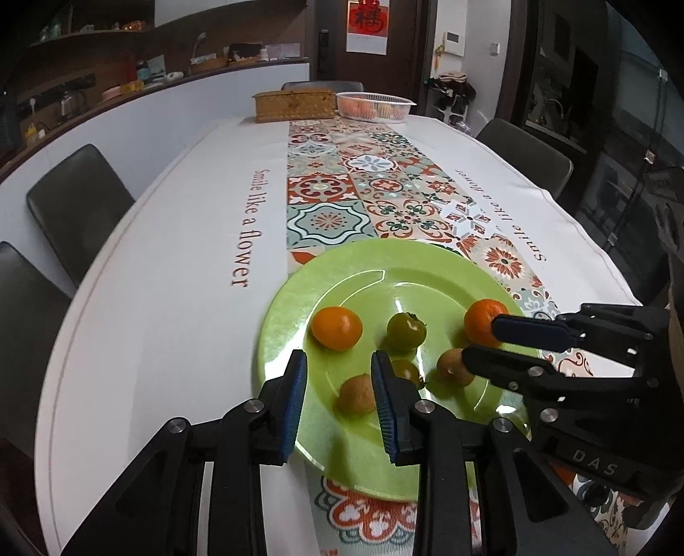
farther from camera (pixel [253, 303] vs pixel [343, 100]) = Pixel [343, 100]
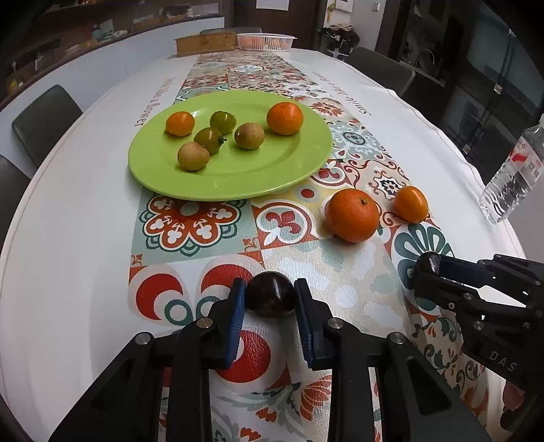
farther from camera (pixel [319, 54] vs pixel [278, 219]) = Pixel [319, 54]
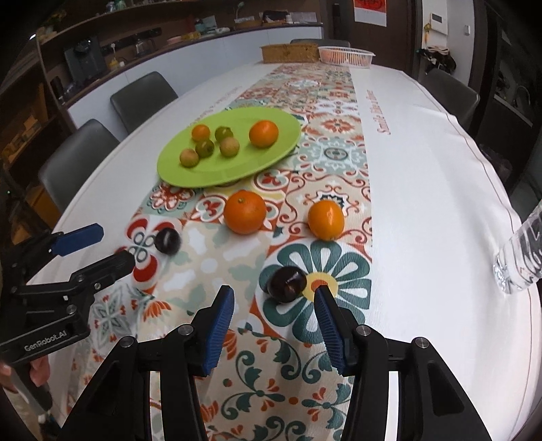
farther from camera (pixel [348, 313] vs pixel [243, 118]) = Pixel [243, 118]
